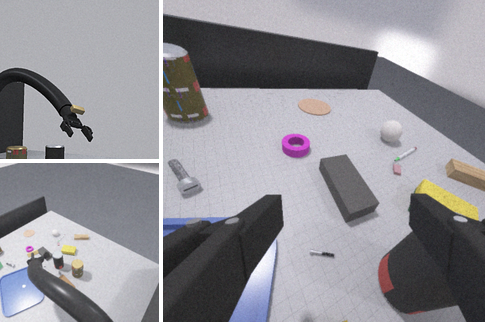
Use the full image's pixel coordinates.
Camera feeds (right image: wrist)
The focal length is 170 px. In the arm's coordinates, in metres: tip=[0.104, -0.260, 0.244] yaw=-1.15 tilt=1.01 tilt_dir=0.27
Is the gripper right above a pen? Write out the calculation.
Pen: pixel (401, 157)
Spot straight below the gripper: (318, 272)
Offset right in the image ≈ 0.171 m
Offset up in the image ≈ 0.245 m
Image right, in the arm's axes = (cos(yaw), sin(yaw)) = (cos(-1.15), sin(-1.15)) = (0.408, -0.913)
Image up, in the arm's axes = (-sin(yaw), cos(yaw)) = (0.913, 0.408)
Move = offset right × image right + offset up × image up = 0.171 × (0.408, -0.913) + 0.245 × (0.913, 0.408) = (0.293, -0.056) m
New position = tip + move = (0.104, -0.260) + (0.293, -0.056) = (0.397, -0.316) m
Length of the move = √(0.293² + (-0.056)²) = 0.298 m
Lined up (within 0.02 m)? 0.298 ≥ 0.02, so no
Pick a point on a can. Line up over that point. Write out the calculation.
Can: pixel (171, 81)
Spot straight below the gripper: (318, 272)
Offset right in the image ≈ -0.283 m
Offset up in the image ≈ 0.237 m
Image right, in the arm's axes = (cos(yaw), sin(yaw)) = (cos(-1.15), sin(-1.15)) = (0.408, -0.913)
Image up, in the arm's axes = (-sin(yaw), cos(yaw)) = (0.913, 0.408)
Move = offset right × image right + offset up × image up = -0.283 × (0.408, -0.913) + 0.237 × (0.913, 0.408) = (0.101, 0.355) m
New position = tip + move = (0.104, -0.260) + (0.101, 0.355) = (0.205, 0.095) m
Length of the move = √(0.101² + 0.355²) = 0.369 m
Lined up before moving (within 0.02 m)? 0.369 ≥ 0.02, so no
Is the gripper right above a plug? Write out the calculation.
Plug: pixel (396, 169)
Spot straight below the gripper: (318, 272)
Offset right in the image ≈ 0.146 m
Offset up in the image ≈ 0.198 m
Image right, in the arm's axes = (cos(yaw), sin(yaw)) = (cos(-1.15), sin(-1.15)) = (0.408, -0.913)
Image up, in the arm's axes = (-sin(yaw), cos(yaw)) = (0.913, 0.408)
Move = offset right × image right + offset up × image up = 0.146 × (0.408, -0.913) + 0.198 × (0.913, 0.408) = (0.240, -0.053) m
New position = tip + move = (0.104, -0.260) + (0.240, -0.053) = (0.344, -0.313) m
Length of the move = √(0.240² + (-0.053)²) = 0.246 m
Lined up (within 0.02 m)? 0.246 ≥ 0.02, so no
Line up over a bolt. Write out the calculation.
Bolt: pixel (321, 253)
Spot straight below the gripper: (318, 272)
Offset right in the image ≈ 0.001 m
Offset up in the image ≈ 0.019 m
Image right, in the arm's axes = (cos(yaw), sin(yaw)) = (cos(-1.15), sin(-1.15)) = (0.408, -0.913)
Image up, in the arm's axes = (-sin(yaw), cos(yaw)) = (0.913, 0.408)
Move = offset right × image right + offset up × image up = 0.001 × (0.408, -0.913) + 0.019 × (0.913, 0.408) = (0.018, 0.007) m
New position = tip + move = (0.104, -0.260) + (0.018, 0.007) = (0.122, -0.253) m
Length of the move = √(0.018² + 0.007²) = 0.019 m
Lined up before moving (within 0.02 m)? 0.019 < 0.02, so yes
